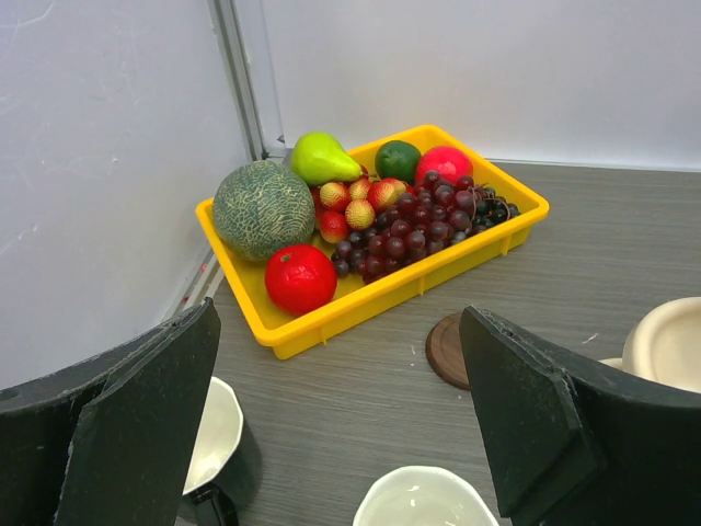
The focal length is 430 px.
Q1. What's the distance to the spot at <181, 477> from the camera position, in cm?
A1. 11.4 cm

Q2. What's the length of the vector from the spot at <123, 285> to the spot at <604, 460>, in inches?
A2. 19.5 in

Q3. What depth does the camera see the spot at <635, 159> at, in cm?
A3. 66.2 cm

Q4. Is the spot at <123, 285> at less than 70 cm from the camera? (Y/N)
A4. Y

